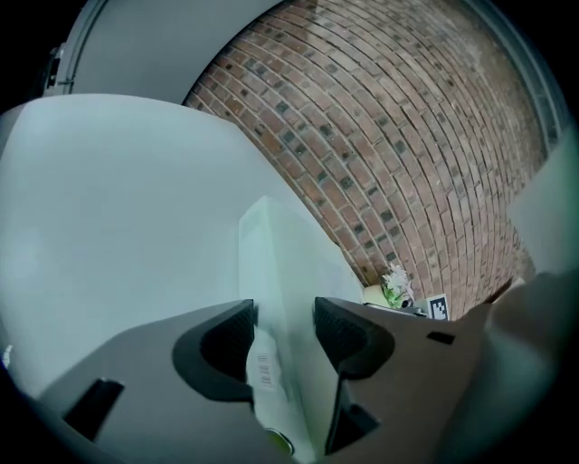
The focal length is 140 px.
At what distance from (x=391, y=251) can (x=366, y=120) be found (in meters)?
0.513

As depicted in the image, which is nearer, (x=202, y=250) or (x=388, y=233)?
(x=202, y=250)

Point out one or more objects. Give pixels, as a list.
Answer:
- small white label [263, 368]

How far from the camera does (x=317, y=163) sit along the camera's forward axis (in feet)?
1.474

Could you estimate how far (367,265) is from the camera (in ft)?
1.813

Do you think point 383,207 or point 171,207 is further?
point 383,207

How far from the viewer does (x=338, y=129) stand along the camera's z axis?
1.256ft

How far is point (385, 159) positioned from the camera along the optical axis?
0.377m

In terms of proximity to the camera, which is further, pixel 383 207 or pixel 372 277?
pixel 372 277

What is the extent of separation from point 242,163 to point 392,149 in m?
0.484

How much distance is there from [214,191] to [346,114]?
0.483 metres

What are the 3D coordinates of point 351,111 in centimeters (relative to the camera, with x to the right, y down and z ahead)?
(21.3, -40.5, 34.6)

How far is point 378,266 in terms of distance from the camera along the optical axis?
53.9cm

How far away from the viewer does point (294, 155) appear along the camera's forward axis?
45.7 cm

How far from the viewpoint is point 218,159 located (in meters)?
0.251

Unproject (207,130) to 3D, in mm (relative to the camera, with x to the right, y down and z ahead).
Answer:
(-203, -256, 269)

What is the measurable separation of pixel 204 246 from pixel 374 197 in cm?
52.7

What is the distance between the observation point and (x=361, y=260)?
551 mm
